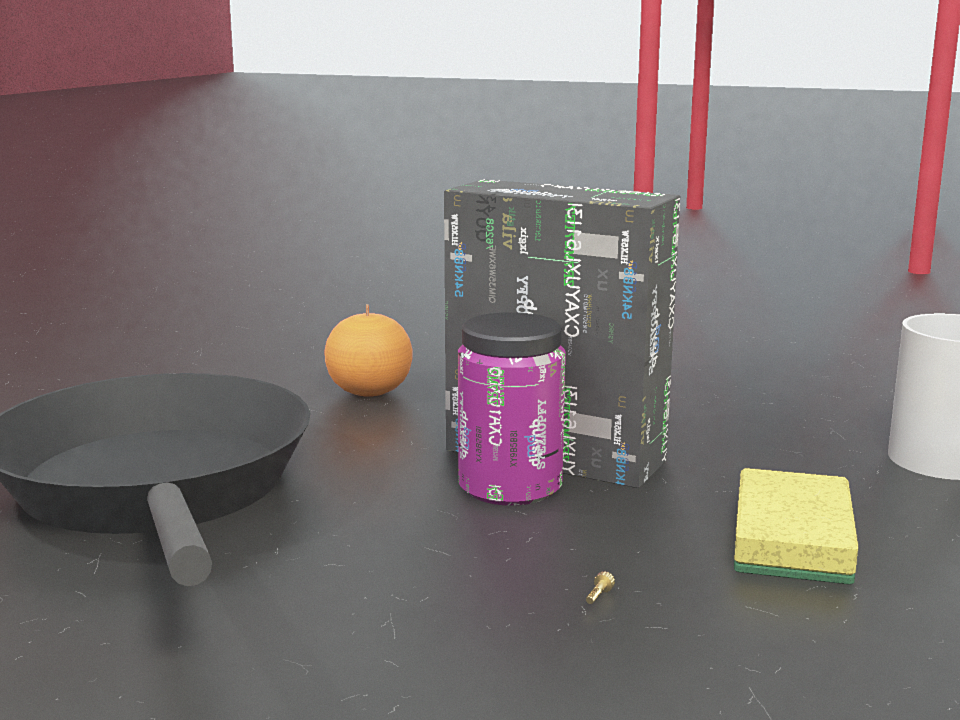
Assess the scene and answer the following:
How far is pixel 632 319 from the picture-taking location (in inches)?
32.69

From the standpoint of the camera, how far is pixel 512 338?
0.797 m

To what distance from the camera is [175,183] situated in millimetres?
2283

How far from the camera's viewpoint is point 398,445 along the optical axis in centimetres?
94.7

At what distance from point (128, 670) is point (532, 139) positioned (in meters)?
2.508

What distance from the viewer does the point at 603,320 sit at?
0.841 meters

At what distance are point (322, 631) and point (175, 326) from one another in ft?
2.281

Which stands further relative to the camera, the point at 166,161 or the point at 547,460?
the point at 166,161

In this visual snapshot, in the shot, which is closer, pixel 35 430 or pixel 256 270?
pixel 35 430

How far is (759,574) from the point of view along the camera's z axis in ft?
2.413

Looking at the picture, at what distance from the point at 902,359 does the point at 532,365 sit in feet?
0.998

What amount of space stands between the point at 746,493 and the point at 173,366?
608 millimetres

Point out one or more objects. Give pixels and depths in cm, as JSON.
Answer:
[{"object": "jar", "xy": [511, 408], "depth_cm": 80.7}, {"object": "sponge", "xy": [795, 527], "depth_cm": 74.0}]

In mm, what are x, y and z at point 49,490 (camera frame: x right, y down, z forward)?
(-283, 86, 765)

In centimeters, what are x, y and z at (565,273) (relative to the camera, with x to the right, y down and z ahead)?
(6.2, -6.3, 84.6)

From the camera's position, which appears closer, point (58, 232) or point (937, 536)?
point (937, 536)

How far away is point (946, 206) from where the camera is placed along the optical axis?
2.043 meters

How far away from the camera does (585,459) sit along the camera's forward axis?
0.879 meters
